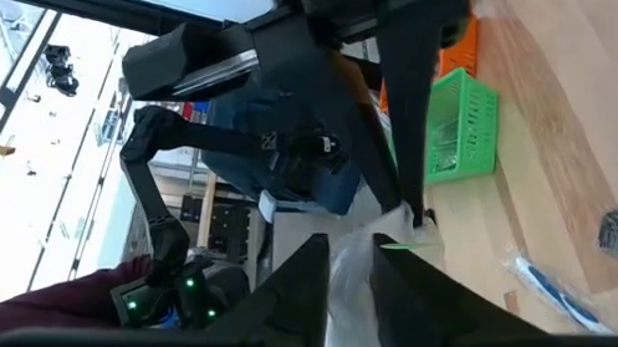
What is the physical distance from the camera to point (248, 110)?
6.370ft

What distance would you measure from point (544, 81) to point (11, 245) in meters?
5.053

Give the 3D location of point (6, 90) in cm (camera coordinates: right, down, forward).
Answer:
(-193.0, -53.2, 257.4)

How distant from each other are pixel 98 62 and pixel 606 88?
19.316 feet

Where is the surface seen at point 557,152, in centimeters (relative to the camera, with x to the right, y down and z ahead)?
(22.1, -1.9, 35.7)

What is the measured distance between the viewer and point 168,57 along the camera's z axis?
0.495 ft

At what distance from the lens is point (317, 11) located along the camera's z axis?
138mm

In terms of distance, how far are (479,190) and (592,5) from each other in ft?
0.658

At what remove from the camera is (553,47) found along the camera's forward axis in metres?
0.382

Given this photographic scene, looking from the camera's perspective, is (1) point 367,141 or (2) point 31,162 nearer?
(1) point 367,141

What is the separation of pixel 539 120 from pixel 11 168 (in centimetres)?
528.4

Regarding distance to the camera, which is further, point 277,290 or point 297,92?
point 297,92

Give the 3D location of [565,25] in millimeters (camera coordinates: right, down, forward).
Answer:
(238, -137, 374)

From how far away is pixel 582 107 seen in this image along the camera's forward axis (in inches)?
13.45

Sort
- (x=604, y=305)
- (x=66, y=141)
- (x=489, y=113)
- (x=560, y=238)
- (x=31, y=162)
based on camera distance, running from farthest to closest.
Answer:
(x=66, y=141) > (x=31, y=162) > (x=489, y=113) > (x=560, y=238) > (x=604, y=305)

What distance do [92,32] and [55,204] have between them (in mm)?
2217

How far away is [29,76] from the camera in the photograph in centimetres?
280.2

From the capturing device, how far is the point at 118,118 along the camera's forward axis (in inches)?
213.56

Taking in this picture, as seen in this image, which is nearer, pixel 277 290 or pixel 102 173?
pixel 277 290

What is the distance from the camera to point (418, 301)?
6.9 centimetres

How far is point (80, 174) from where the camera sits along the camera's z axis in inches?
195.78

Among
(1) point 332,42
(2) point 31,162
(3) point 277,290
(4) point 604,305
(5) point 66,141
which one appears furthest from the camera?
(5) point 66,141

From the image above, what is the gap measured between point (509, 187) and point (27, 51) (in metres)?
3.342
